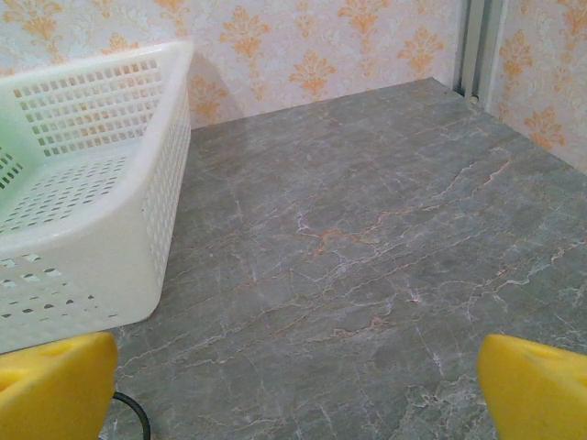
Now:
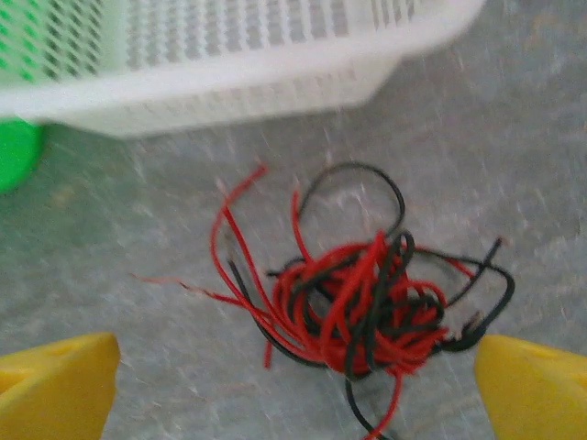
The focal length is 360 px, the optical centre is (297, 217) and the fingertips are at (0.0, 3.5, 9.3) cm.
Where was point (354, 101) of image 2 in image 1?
[136, 317]
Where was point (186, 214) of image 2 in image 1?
out of view
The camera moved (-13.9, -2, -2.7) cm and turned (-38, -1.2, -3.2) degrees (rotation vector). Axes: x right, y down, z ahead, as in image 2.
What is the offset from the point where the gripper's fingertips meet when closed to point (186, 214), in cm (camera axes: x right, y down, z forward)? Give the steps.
Same point in image 1: out of view, so can't triangulate
Estimated depth: about 24.5 cm
Right of the camera = (x - centre x) * depth / focal length = (186 - 297) * 24.5 / 360 = -7.6 cm
Down from the camera = (y - centre y) * depth / focal length = (214 - 217) * 24.5 / 360 = -0.2 cm
Offset = (right, down, depth) - fingertips = (-7.6, -0.2, 24.5) - (0.0, 3.5, 9.3) = (-7.6, -3.7, 15.2) cm
Between the fingers? no
